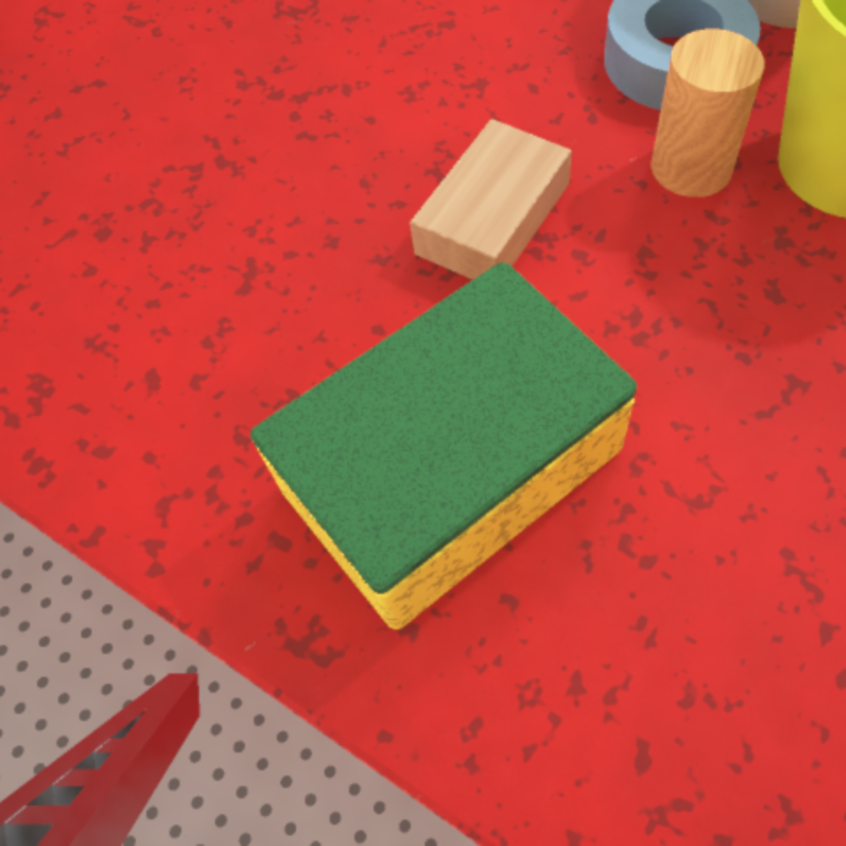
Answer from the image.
- would 40cm of forward travel leave the gripper short of the cylinder @ (x=705, y=111)
- No
- how far in front of the tool tip is the spot at (x=841, y=718), along the approach
No need to be exact. Answer in a sentence.
- The spot at (x=841, y=718) is 9cm ahead.
- In this picture, how far from the camera is the block @ (x=490, y=201)? No need to be exact. Answer in a sentence.
- It's roughly 31cm from the lens.
- In gripper-forward terms, how far away is the roll of tape @ (x=663, y=18) from the tips? No need to be exact. Tell me briefly.
- 27cm ahead.
- What's the left-right and up-down distance between where the gripper is pointing and the cylinder @ (x=705, y=111)? No need to be exact. Reply in plain English.
- Needs 7cm to the right and 12cm up to point at the cylinder @ (x=705, y=111).
- Where do I need to move, side to side and up and down, to be pointing at the sponge @ (x=448, y=439)? No need to be exact. Answer in a sentence.
- Slide 2cm to the left and 2cm up.
- How far ahead of your fingertips is the sponge @ (x=448, y=439), counting only the way the gripper faces? No need to be exact. Tell me briefly.
- Around 11cm forward.
